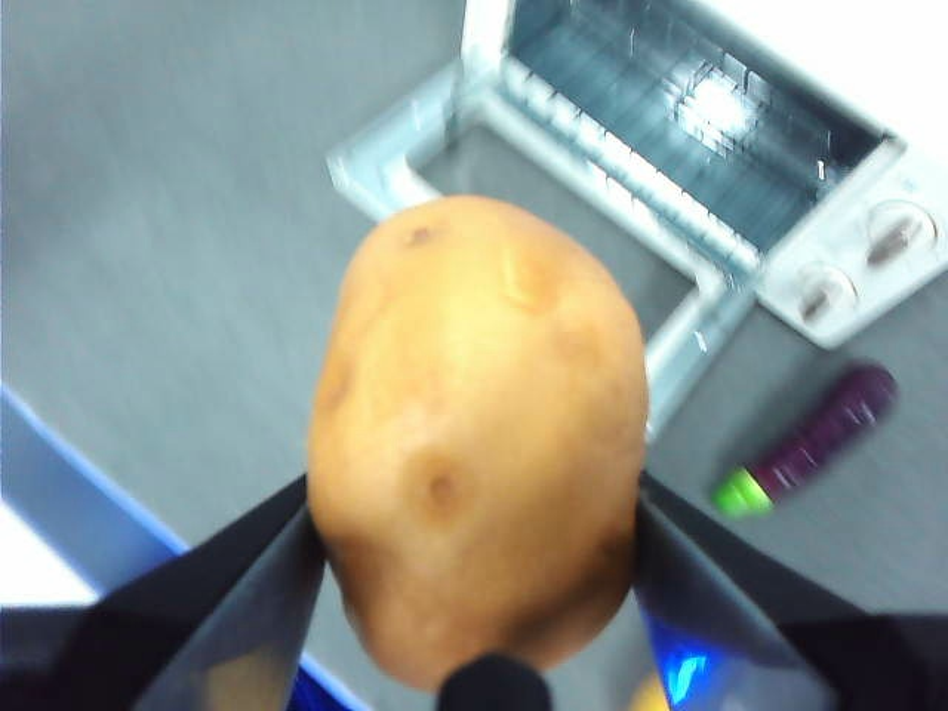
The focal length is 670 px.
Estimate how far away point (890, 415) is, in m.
0.52
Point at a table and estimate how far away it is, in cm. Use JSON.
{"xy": [165, 222], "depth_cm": 50.3}
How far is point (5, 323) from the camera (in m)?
0.46
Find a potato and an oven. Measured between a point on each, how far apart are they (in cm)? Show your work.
Potato: at (477, 436), depth ≈ 8.8 cm
Oven: at (696, 165), depth ≈ 55.0 cm
Offset across the image ≈ 24.0 cm
Depth offset = 55.0 - 8.8 = 46.2 cm
Straight-line distance = sqrt(offset across the image^2 + depth offset^2) = sqrt(24.0^2 + 46.2^2) = 52.1 cm
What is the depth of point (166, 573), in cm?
8.7
